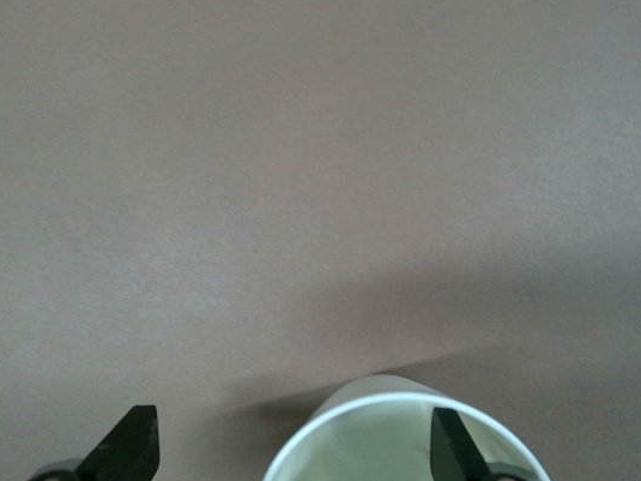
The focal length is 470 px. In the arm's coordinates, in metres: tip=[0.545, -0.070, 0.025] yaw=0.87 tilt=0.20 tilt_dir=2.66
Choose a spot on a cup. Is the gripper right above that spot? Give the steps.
Cup: at (350, 478)
Where the gripper would land: (294, 434)
Offset right in the image ≈ 0.019 m
Offset up in the image ≈ -0.026 m
Image right, in the arm's axes = (cos(yaw), sin(yaw)) = (cos(0.87), sin(0.87)) = (0.645, 0.764)
Image up, in the arm's axes = (-sin(yaw), cos(yaw)) = (-0.764, 0.645)
Move = offset right · image right + offset up · image up = 0.019 · (0.645, 0.764) + (-0.026) · (-0.764, 0.645) = (0.032, -0.002) m
Target = tip + move = (0.545, -0.070) + (0.032, -0.002) = (0.577, -0.072) m
Length of the move = √(0.032² + (-0.002)²) = 0.032 m
Lined up (within 0.02 m)? 0.032 ≥ 0.02, so no
